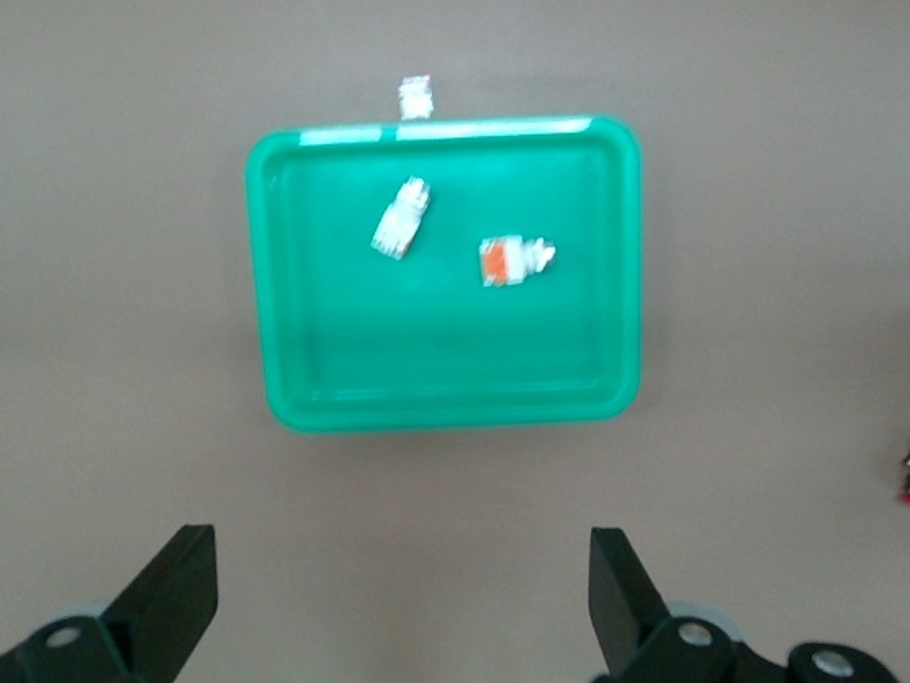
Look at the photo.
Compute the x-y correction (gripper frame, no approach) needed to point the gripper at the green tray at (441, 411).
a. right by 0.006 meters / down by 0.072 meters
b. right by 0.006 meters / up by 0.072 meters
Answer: a
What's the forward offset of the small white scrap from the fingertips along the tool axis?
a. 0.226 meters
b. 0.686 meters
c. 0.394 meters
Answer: c
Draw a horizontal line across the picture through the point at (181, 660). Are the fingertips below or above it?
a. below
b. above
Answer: b
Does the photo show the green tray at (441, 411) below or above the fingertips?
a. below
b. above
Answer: b
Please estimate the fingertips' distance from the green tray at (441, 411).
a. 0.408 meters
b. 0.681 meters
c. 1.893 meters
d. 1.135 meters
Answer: a
